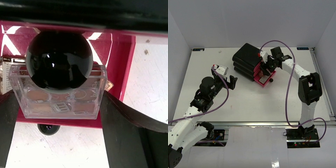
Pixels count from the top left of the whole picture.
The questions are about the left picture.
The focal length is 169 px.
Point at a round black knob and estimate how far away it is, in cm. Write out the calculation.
Location: (59, 59)
Endpoints: (25, 59), (93, 62)
Size in pixels = √((93 - 25)² + (62 - 59)²) = 68 px
Real size ≈ 3.0 cm
Distance from the camera = focal length × real size / size in pixels = 169 × 3.0 / 68 = 7.5 cm
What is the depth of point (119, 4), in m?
0.04
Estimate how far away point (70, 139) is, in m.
0.25
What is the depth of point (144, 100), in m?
0.25
